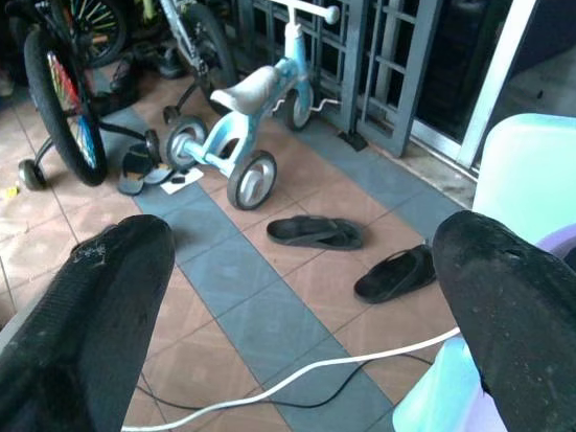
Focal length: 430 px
What depth does the camera see the point at (534, 6) at?
1) 1.559 m 2) 0.950 m
Answer:
2
Range to the point at (10, 196)?
1) 1.233 m 2) 0.821 m
Answer:
1
What's the distance from my viewpoint to the point at (175, 304)?
1) 0.997 m 2) 0.461 m
Answer:
1
Measure the point at (298, 345) to the point at (316, 101), straight line.
1) 1.124 m 2) 0.794 m
Answer:
2
Between the point at (407, 221) and the point at (298, 345), what's closest to the camera?
1) the point at (407, 221) 2) the point at (298, 345)
Answer:
2
In this picture, how far from the camera is the point at (41, 176)?
1) 1.215 m 2) 1.807 m
Answer:
1
Could you estimate how far the point at (316, 101) is from the camera?
1) 0.655 m 2) 1.371 m
Answer:
2
